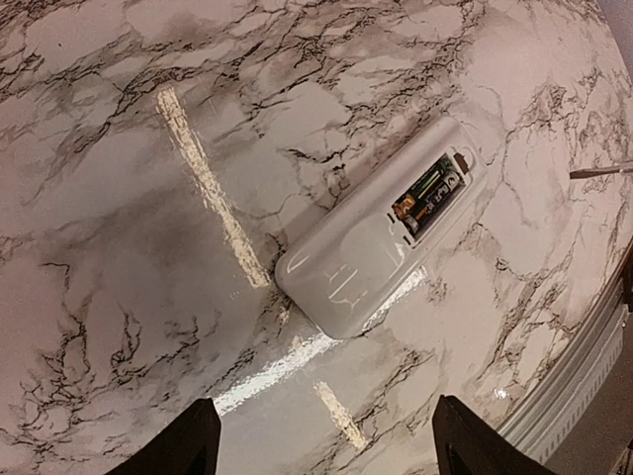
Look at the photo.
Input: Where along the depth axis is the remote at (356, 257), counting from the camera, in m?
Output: 0.143 m
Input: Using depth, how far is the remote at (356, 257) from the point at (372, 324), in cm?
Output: 4.7 cm
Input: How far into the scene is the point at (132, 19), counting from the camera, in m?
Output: 0.122 m
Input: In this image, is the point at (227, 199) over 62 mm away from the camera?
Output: Yes
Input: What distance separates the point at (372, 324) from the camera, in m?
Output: 0.171 m
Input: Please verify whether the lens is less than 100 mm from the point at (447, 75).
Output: No
